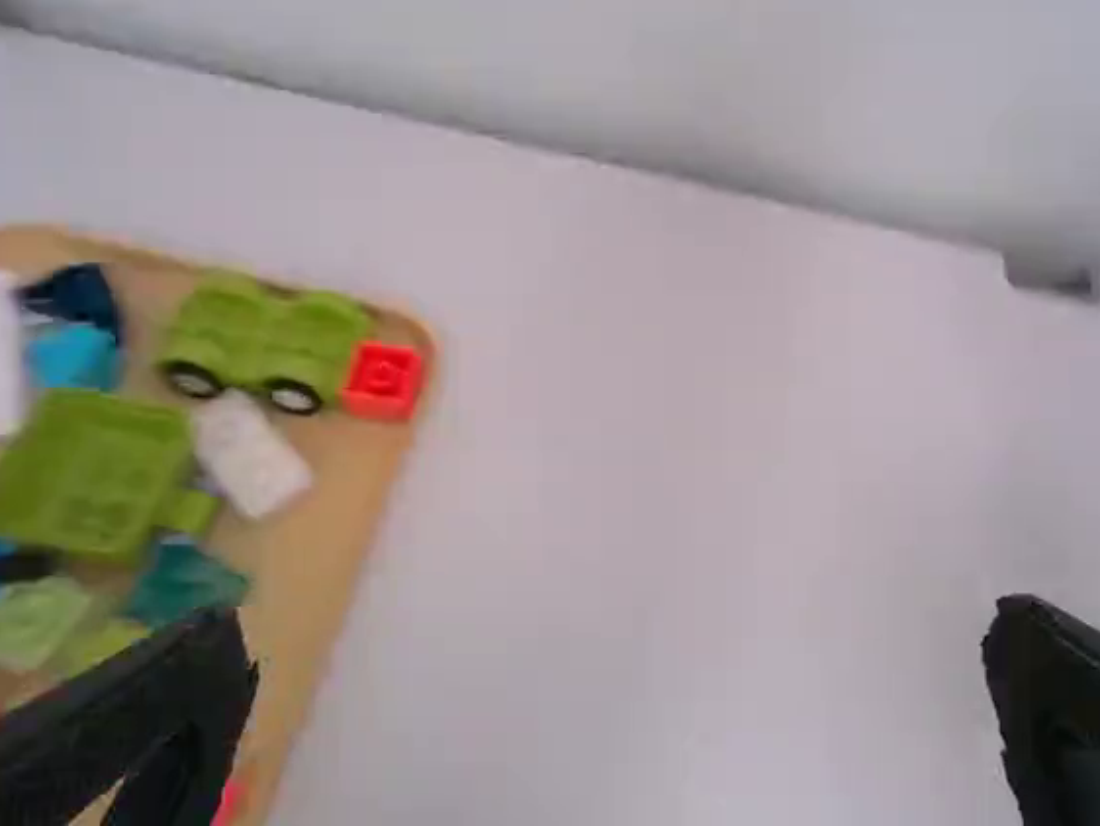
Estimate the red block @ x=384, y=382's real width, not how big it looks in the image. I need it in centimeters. 4 centimeters
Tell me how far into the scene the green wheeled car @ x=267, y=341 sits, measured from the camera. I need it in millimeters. 375 millimeters
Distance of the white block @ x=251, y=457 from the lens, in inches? 14 inches
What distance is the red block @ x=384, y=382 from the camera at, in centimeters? 37 centimeters
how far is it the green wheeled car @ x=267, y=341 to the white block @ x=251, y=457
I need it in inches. 2 inches
